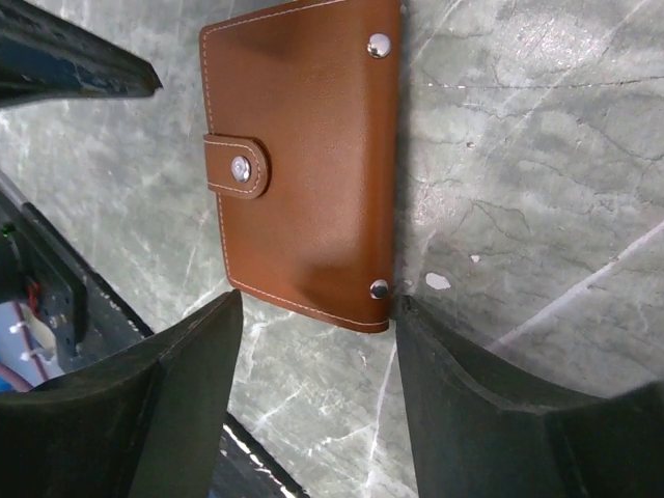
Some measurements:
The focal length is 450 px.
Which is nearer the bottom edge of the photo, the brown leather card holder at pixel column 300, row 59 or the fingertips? The fingertips.
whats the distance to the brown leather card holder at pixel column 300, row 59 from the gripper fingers 7.8 cm.
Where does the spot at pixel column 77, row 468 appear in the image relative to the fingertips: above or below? Below.
